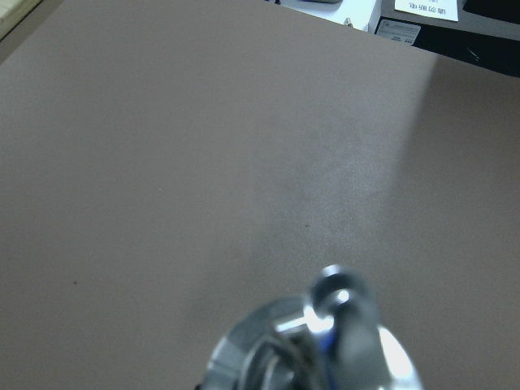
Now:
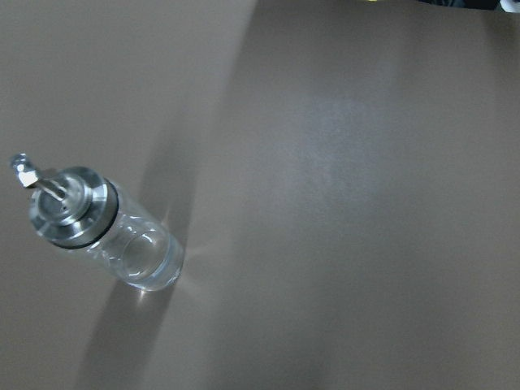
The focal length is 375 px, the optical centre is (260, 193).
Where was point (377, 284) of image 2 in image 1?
out of view
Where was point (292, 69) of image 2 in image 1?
[491, 172]
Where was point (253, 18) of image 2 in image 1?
[432, 87]
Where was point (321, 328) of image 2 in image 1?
out of view
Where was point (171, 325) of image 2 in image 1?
out of view
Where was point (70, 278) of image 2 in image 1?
out of view
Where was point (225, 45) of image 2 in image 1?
[394, 114]
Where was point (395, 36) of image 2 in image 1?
out of view
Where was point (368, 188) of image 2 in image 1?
out of view
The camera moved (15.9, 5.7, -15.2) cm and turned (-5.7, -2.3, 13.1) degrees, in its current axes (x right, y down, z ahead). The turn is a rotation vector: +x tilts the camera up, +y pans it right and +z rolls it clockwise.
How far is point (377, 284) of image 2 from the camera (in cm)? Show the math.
In image 1: out of view, so can't triangulate
Estimated depth ≈ 35.6 cm
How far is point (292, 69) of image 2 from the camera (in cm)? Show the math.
In image 1: (491, 172)
Lens distortion: small
Corrected for the turn = (491, 172) rotated by (5.7, 2.3, -13.1) degrees = (501, 77)
Parallax in x = 501 - 292 = 209 px
Pixels from centre = 501 - 260 = 241 px
Depth = (focal length * move right - pixels from centre * move ahead) / parallax = (375 * 15.9 - 241 * (-15.2)) / 209 = (5962.5 - (-3663.2)) / 209 = 9625.7 / 209 = 46.1 cm
